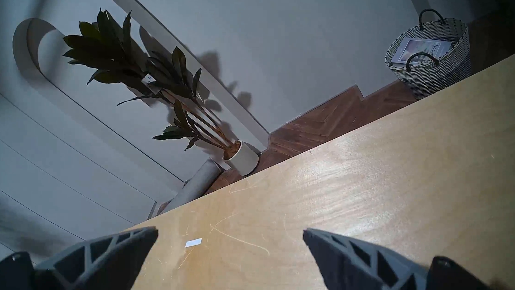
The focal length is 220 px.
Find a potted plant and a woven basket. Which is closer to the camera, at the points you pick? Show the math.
Potted plant: pixel (105, 47), depth ≈ 120.5 cm
Woven basket: pixel (432, 75), depth ≈ 75.0 cm
Compare the depths: 75.0 < 120.5
Closer to the camera: woven basket
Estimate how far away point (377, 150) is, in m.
0.227
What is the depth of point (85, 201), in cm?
227.0
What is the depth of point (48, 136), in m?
2.202
